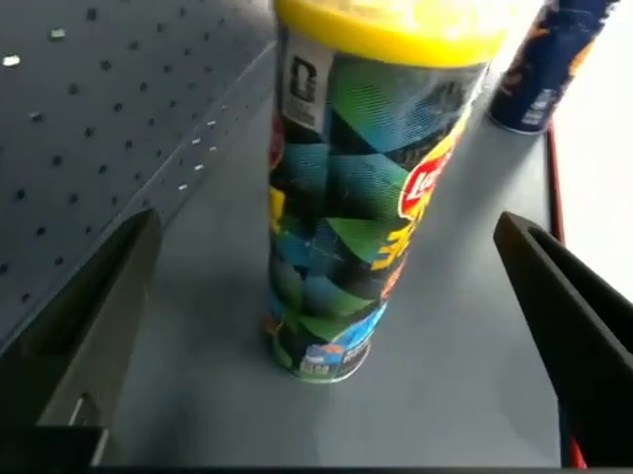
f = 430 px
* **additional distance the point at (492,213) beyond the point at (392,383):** 10.3 centimeters
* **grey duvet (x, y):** Not in view
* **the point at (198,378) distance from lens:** 24.7 centimeters
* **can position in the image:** (359,196)
